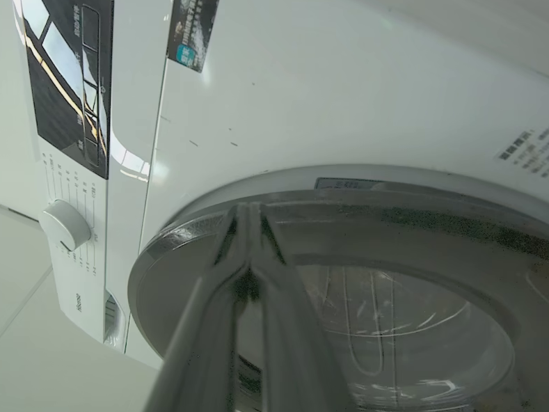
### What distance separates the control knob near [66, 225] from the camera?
around 34.8 centimetres

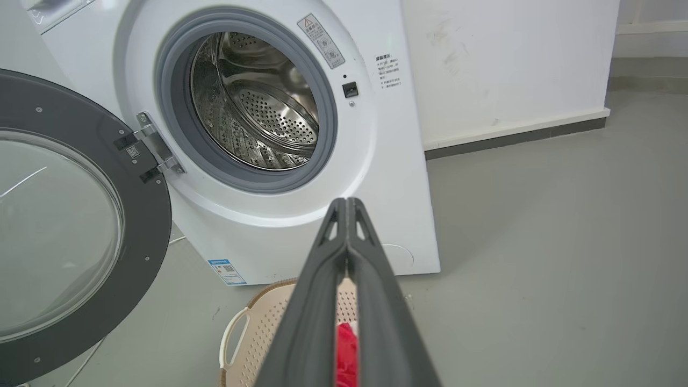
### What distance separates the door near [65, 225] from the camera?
around 41.6 centimetres

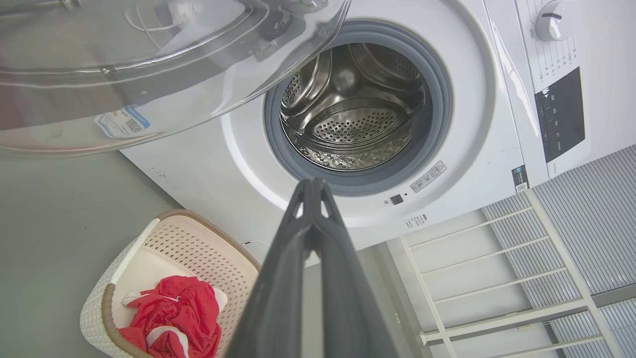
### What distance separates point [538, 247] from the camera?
around 148.6 centimetres

